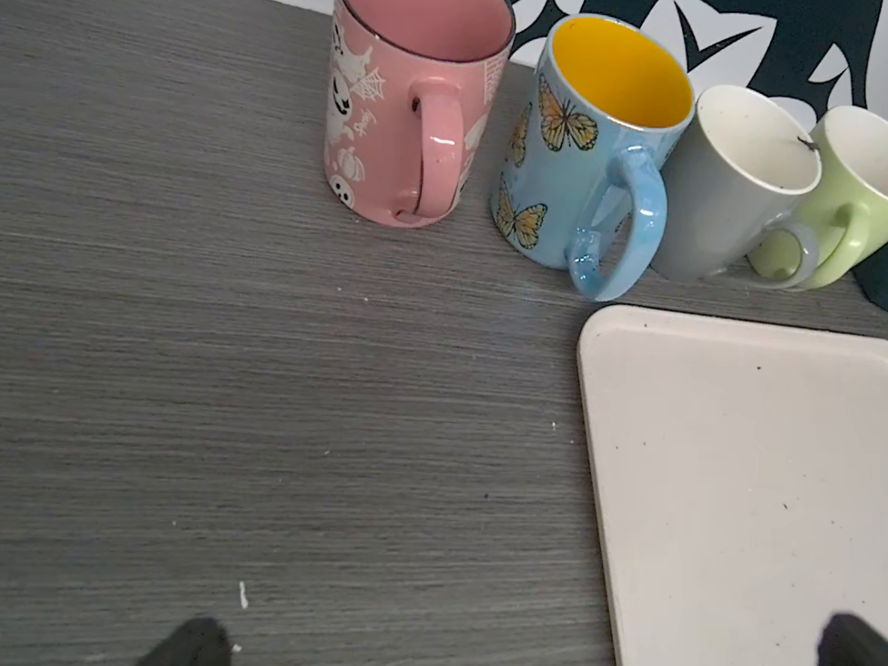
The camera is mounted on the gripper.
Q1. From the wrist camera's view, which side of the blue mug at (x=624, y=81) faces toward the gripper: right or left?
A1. Left.

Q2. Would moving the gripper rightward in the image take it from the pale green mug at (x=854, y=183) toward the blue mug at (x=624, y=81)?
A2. No.

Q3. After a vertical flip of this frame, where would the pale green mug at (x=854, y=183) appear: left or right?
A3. Right.

